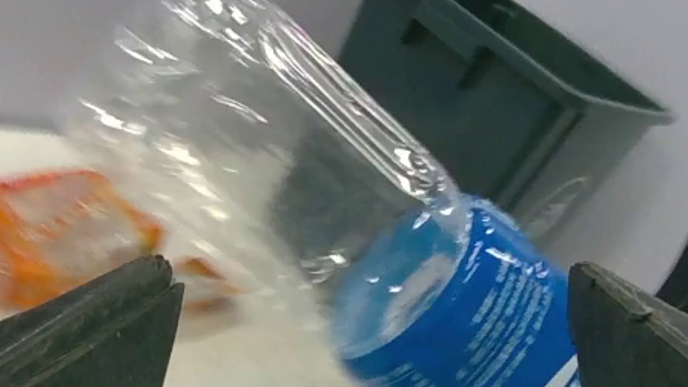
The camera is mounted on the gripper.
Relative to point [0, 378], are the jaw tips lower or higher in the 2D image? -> Higher.
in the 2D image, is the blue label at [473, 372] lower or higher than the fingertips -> Lower.
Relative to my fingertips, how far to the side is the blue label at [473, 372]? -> 2.6 centimetres right.
